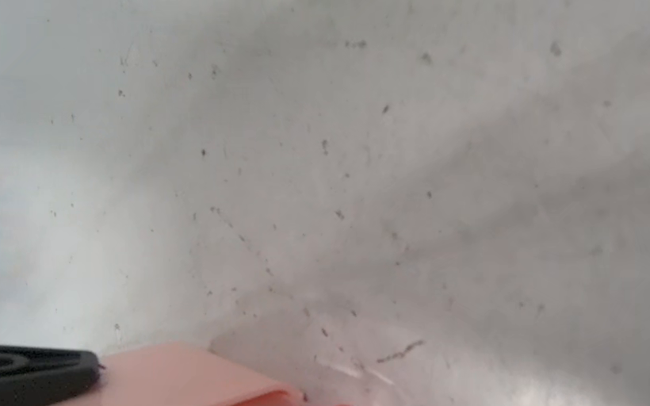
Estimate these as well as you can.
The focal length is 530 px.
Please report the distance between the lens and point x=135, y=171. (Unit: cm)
approximately 18.0 centimetres
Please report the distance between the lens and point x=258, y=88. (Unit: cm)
approximately 12.6 centimetres
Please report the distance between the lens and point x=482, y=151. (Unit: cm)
approximately 8.2 centimetres
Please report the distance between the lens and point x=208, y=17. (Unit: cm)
approximately 14.0 centimetres
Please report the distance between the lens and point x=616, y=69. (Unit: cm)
approximately 6.5 centimetres
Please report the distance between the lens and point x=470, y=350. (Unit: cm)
approximately 8.6 centimetres
